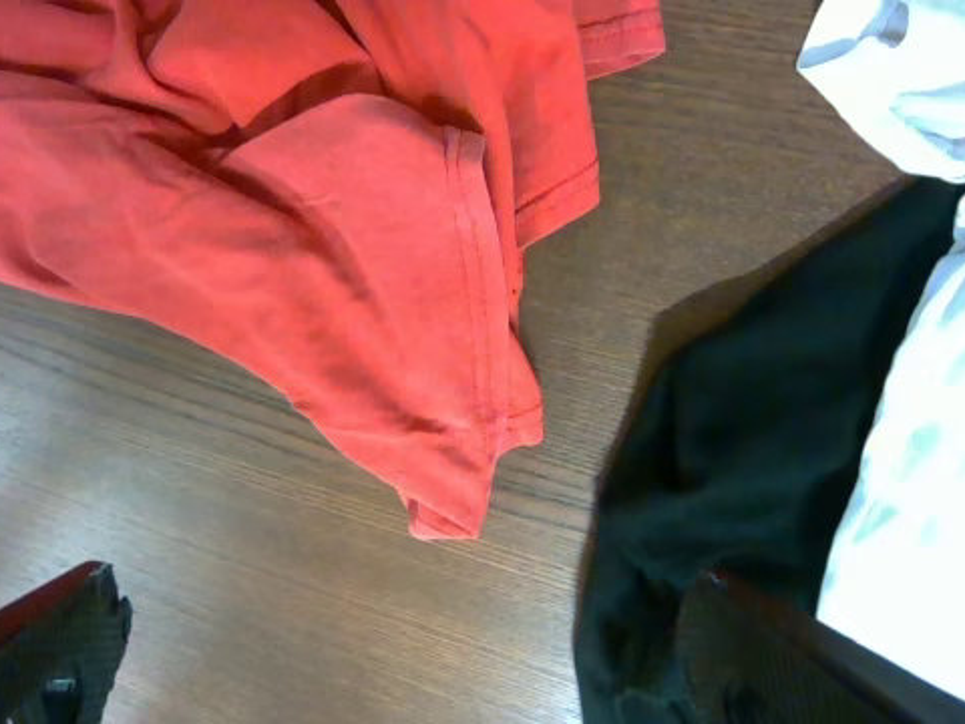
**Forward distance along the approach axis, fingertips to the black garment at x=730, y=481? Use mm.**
About 133 mm

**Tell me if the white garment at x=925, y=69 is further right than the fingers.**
Yep

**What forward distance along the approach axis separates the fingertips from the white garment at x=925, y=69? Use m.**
About 0.17 m

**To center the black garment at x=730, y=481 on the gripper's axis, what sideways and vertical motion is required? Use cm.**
Right 12 cm, down 7 cm

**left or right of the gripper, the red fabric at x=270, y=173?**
Left

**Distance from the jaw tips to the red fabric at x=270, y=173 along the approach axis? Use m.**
About 0.21 m

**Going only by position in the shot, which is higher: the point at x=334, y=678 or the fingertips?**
The fingertips

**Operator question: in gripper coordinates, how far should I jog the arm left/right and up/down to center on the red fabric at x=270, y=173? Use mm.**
Left 56 mm, up 29 mm

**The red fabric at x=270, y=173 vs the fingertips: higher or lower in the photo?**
Higher

